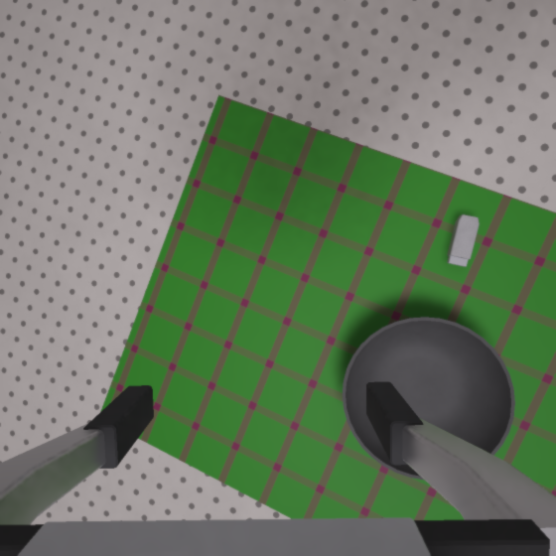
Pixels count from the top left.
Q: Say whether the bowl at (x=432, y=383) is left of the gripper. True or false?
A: false
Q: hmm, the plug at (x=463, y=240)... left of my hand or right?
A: To grasp the plug at (x=463, y=240), the jaws have to slide right.
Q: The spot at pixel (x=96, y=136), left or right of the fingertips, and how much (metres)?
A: The lateral offset of the spot at pixel (x=96, y=136) from the gripper fingertips is 0.205 m to the left.
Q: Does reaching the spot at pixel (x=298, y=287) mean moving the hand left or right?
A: To line up with the spot at pixel (x=298, y=287), the gripper must shift right.
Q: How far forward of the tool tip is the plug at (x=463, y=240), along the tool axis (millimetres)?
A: Along the tool axis, the plug at (x=463, y=240) sits beyond the tool tip by 219 mm.
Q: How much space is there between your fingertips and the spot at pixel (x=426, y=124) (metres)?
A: The gap between the jaw tips and the spot at pixel (x=426, y=124) is about 0.341 m.
